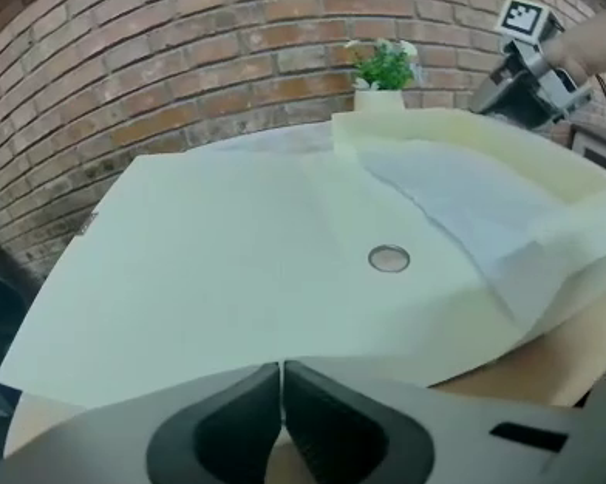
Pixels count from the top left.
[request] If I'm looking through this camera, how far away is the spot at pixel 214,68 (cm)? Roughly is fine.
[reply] 43 cm from the camera.
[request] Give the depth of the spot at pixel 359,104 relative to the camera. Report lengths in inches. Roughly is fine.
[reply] Roughly 18 in.
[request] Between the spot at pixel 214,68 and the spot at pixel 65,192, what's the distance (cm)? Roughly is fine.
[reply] Around 55 cm, point to point.
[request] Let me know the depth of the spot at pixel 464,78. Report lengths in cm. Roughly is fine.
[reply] Somewhere near 53 cm.
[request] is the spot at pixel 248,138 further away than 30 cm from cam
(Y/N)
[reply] Y
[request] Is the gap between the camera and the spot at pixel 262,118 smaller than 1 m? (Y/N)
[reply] Y
